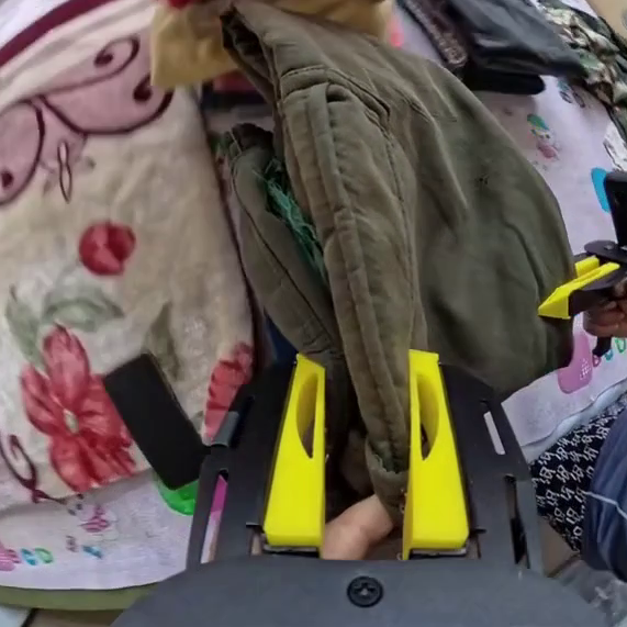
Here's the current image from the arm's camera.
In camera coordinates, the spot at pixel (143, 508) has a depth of 0.451 meters.
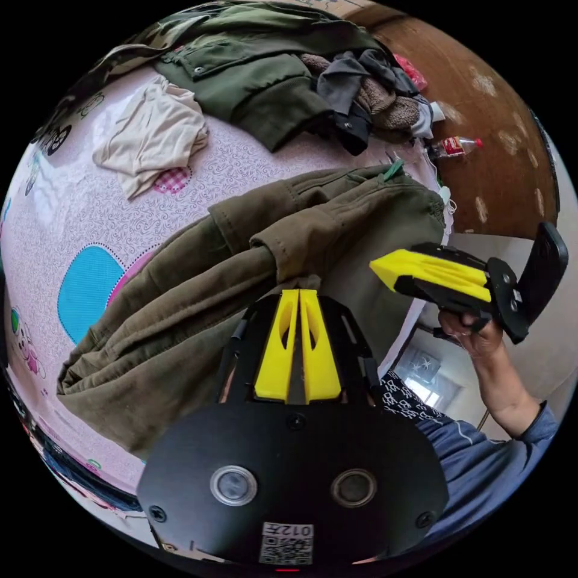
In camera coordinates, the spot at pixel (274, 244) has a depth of 0.122 meters.
